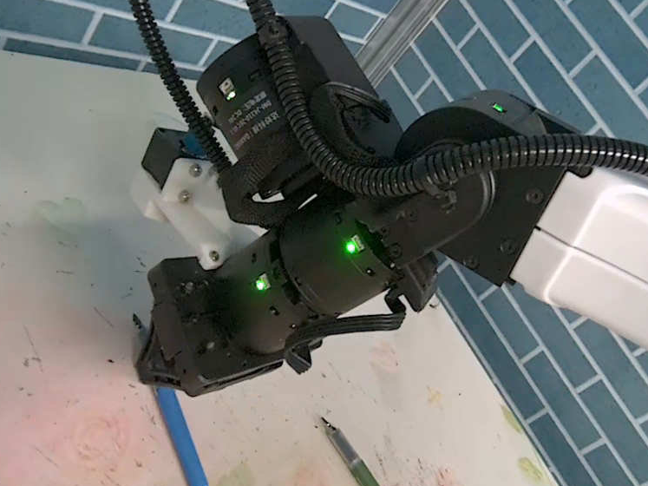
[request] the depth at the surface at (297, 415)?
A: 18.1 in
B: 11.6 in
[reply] A
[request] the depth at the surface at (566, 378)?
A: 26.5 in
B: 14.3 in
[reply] A
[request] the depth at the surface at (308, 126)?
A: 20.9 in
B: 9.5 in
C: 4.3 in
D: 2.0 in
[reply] B
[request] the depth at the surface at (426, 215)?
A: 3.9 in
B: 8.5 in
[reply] B
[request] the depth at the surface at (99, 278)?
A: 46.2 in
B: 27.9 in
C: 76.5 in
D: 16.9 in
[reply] D
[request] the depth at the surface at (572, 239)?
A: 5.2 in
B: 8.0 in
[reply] B
